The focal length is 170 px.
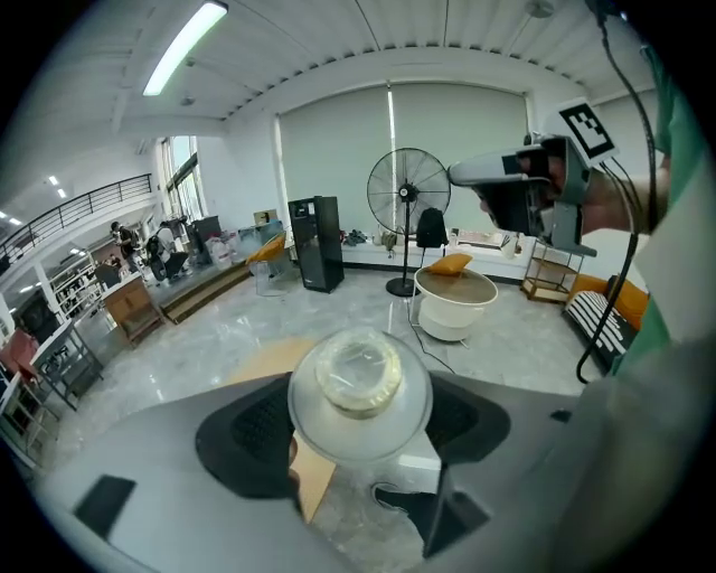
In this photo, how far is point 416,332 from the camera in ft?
4.584

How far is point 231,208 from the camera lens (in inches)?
113.30

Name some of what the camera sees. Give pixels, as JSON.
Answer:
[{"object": "container", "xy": [360, 386]}]

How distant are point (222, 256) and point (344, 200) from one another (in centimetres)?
239.8

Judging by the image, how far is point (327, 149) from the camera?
6.810 ft

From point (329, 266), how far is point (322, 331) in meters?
0.811

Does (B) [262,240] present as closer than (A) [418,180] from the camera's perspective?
No

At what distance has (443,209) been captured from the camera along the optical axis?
1367 millimetres

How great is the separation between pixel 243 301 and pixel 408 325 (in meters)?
2.088

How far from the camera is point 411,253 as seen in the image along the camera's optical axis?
2.281m

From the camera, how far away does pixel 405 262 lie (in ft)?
6.287

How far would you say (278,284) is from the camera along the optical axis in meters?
2.388

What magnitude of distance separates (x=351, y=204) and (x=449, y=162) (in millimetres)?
1483

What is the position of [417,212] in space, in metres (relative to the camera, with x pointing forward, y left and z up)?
(1.605, -0.625, 0.769)

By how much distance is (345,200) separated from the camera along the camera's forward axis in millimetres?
2392

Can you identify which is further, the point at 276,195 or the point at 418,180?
the point at 276,195

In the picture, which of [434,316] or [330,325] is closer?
[434,316]

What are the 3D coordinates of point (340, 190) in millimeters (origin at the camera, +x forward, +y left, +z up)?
(2339, 249, 1443)
